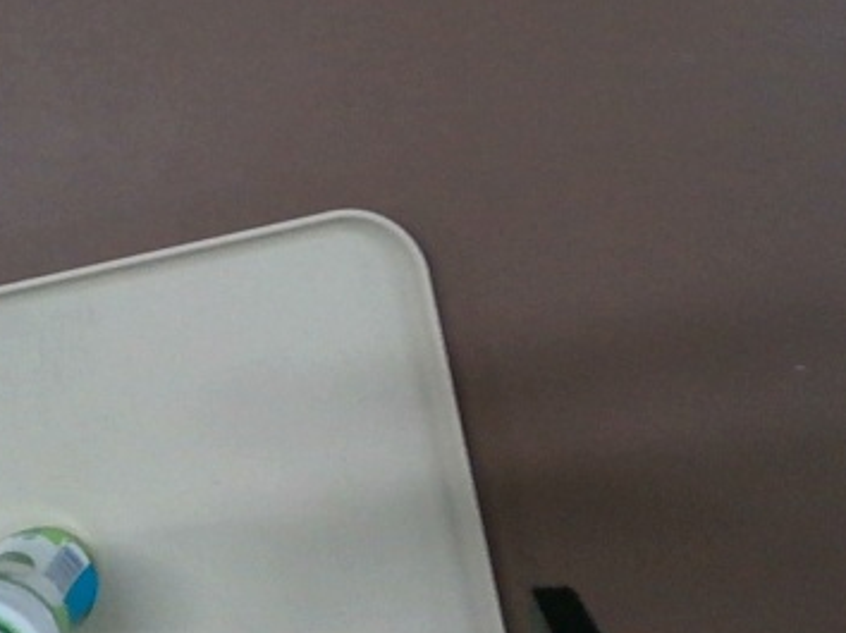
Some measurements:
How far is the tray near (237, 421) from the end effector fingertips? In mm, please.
252
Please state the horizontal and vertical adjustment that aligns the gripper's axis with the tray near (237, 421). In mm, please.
left by 27, down by 42
